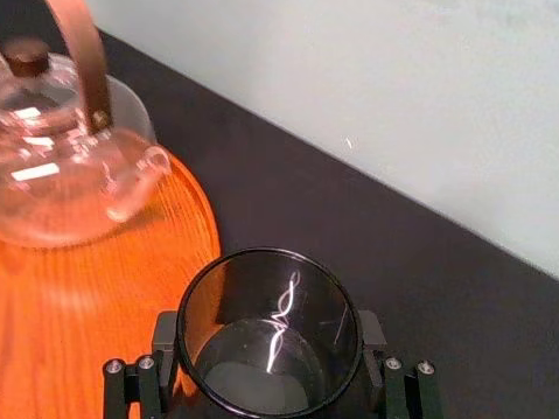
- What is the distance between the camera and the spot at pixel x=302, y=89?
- 41.7 centimeters
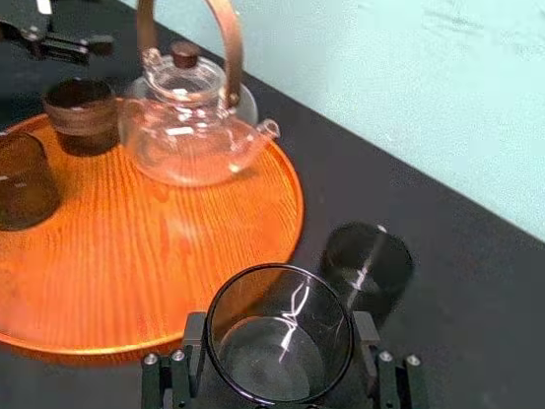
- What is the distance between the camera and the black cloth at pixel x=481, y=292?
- 33.7 centimeters
